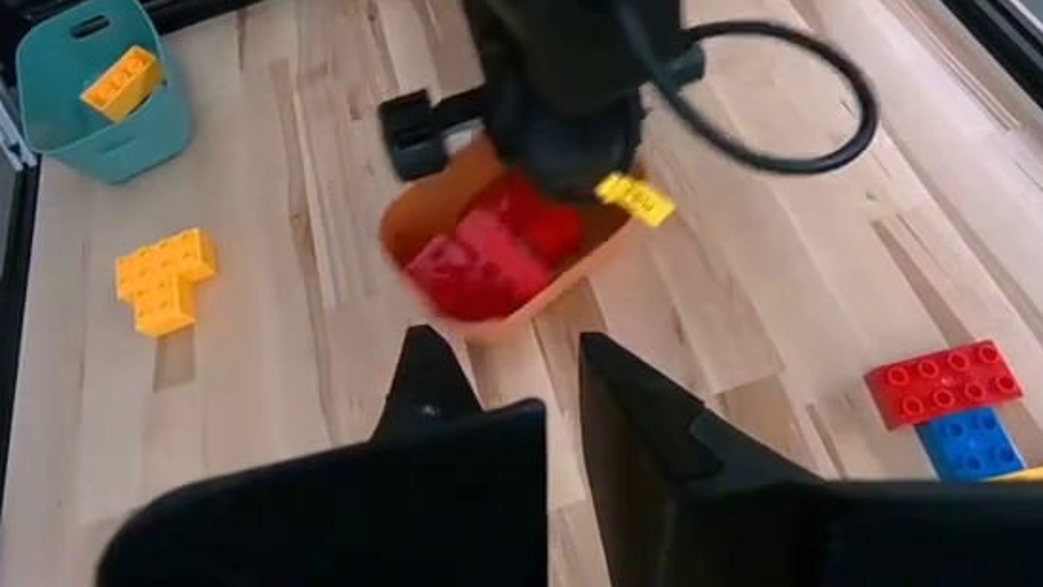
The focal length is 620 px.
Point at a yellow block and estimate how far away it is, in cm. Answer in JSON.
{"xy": [126, 84], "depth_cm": 51.2}
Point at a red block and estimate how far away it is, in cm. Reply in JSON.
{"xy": [954, 380], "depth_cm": 32.1}
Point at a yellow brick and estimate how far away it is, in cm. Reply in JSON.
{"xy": [164, 308], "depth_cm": 41.6}
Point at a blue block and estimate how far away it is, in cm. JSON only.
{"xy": [966, 441], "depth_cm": 30.8}
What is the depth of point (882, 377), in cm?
32.8
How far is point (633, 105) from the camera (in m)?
0.28
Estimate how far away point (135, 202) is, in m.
0.49
